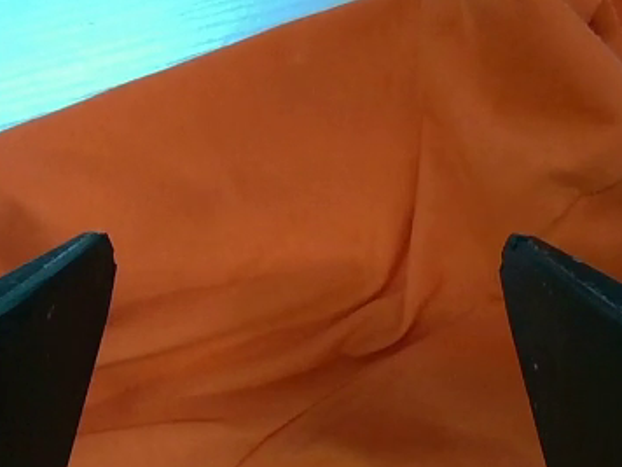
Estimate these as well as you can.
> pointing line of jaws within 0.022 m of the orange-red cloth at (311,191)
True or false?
false
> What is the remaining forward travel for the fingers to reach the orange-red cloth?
around 0.051 m
